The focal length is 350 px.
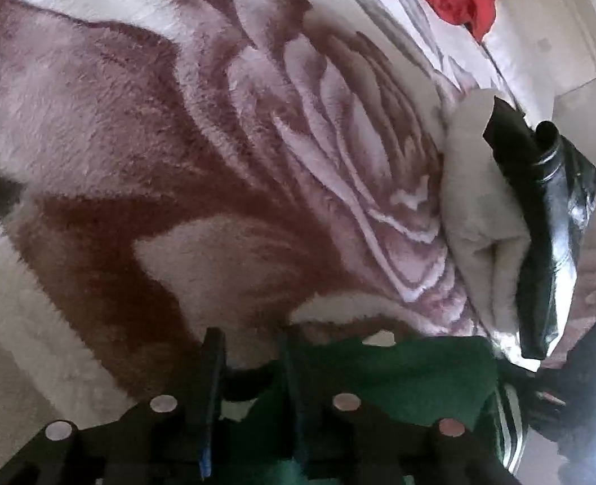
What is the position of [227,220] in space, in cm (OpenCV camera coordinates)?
(-3.5, -1.1, 17.3)

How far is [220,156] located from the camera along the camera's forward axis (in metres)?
0.18

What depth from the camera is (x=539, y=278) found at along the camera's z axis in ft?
0.98

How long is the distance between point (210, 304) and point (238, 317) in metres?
0.02

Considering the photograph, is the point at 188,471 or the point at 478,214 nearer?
the point at 188,471

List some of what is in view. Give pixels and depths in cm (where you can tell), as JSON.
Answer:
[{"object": "black leather-look jacket", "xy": [545, 214], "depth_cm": 25.1}, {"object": "green zip jacket", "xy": [415, 371]}, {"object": "plush rose-patterned blanket", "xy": [133, 118], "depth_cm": 14.8}]

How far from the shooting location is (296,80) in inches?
9.10

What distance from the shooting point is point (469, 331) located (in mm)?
371

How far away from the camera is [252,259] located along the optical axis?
0.18 m

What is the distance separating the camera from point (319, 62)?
25.7 cm

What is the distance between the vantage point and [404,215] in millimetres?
300

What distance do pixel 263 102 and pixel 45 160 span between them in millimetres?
135

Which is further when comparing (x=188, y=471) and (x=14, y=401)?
(x=14, y=401)

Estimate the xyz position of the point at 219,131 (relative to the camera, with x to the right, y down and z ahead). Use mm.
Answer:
(-42, -61, 179)

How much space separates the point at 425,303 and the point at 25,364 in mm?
305

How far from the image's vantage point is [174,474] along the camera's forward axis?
6.0 cm

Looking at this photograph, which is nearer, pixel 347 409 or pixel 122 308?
pixel 347 409

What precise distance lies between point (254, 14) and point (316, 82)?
0.07 meters
